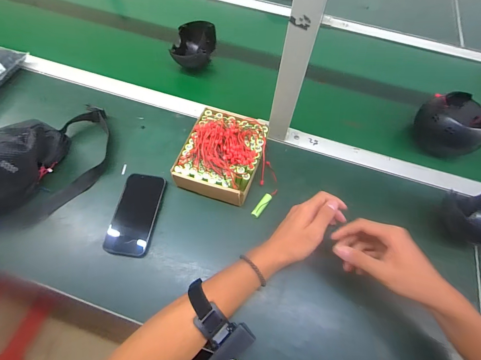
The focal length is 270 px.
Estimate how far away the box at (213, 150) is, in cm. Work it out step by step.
Edges: (182, 147), (264, 172)
Physical size across the line of sight ≈ 15.8 cm
Size in pixels = sqrt((264 - 182)^2 + (172 - 147)^2) = 86 px
Depth = focal length * physical size / size in pixels = 270 * 15.8 / 86 = 49.6 cm
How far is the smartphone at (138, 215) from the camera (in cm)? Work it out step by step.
Edges: (146, 174), (122, 255)
Physical size across the line of sight ≈ 14.7 cm
Size in pixels = sqrt((146 - 122)^2 + (255 - 174)^2) = 84 px
Depth = focal length * physical size / size in pixels = 270 * 14.7 / 84 = 47.2 cm
